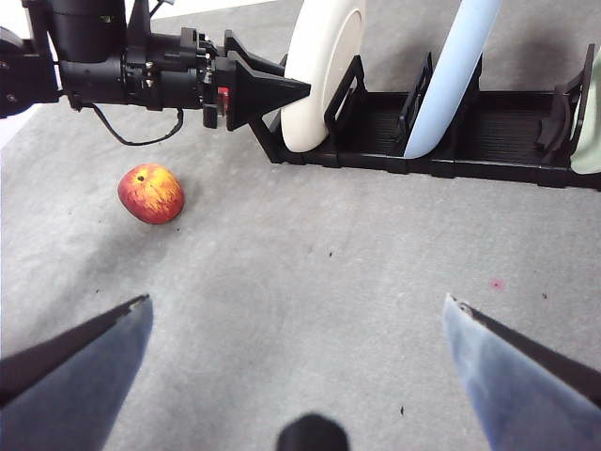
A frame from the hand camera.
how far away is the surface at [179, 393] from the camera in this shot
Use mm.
407 mm.
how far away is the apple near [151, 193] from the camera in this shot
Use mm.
508 mm.
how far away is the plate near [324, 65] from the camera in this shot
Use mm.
397 mm.
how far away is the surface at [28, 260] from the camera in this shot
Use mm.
601 mm.
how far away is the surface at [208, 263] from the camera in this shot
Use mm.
488 mm.
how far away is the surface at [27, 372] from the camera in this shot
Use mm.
76 mm.
